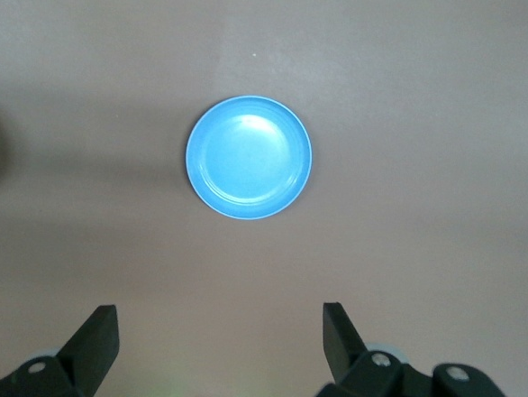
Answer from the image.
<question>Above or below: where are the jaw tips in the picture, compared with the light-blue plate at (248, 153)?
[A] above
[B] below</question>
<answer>B</answer>
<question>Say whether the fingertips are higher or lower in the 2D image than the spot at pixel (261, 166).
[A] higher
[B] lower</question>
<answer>B</answer>
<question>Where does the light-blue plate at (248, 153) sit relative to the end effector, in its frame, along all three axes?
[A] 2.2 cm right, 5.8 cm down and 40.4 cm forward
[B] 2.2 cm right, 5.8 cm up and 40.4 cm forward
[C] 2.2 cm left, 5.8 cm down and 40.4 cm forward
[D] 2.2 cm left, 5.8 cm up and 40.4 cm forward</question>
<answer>B</answer>
